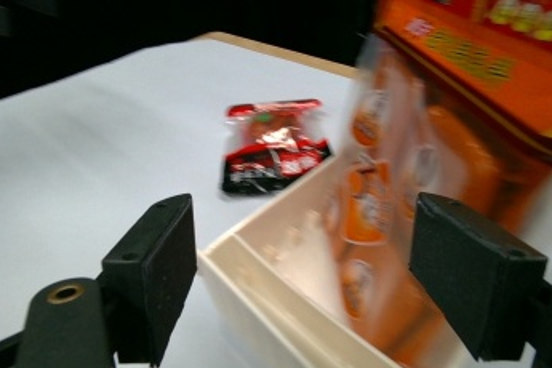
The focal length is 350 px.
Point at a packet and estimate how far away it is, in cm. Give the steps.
Pixel: (277, 151)
Endpoints: (229, 151), (327, 143)
Size in pixels = √((327 - 229)² + (151 - 143)²) = 98 px
True size ≈ 10.8 cm
Distance = focal length × true size / size in pixels = 350 × 10.8 / 98 = 38.6 cm
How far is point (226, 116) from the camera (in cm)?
46.0
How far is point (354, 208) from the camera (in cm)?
22.4
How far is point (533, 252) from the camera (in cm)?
6.8
